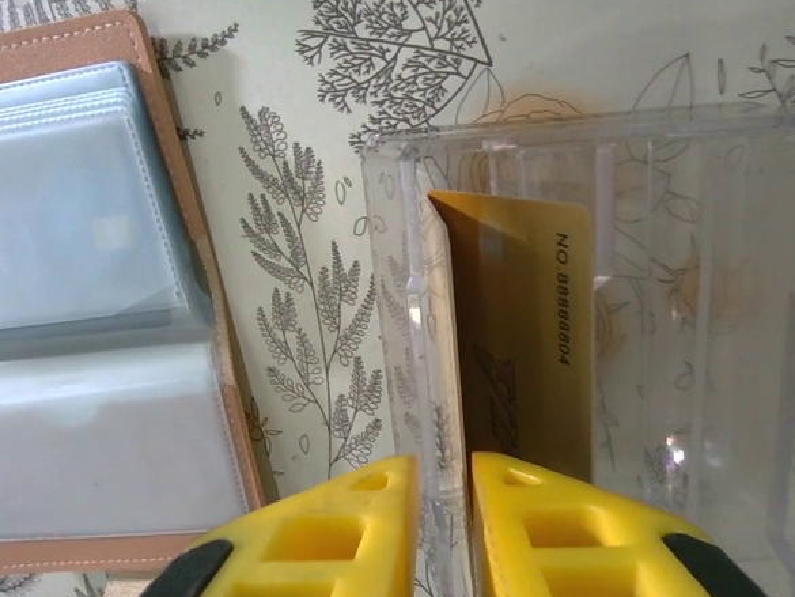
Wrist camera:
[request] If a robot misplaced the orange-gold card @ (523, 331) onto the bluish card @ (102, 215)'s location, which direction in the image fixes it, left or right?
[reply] right
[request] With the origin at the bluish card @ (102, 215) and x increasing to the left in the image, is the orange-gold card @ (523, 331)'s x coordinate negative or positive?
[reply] negative
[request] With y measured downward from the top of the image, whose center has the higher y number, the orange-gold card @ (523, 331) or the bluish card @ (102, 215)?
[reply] the orange-gold card
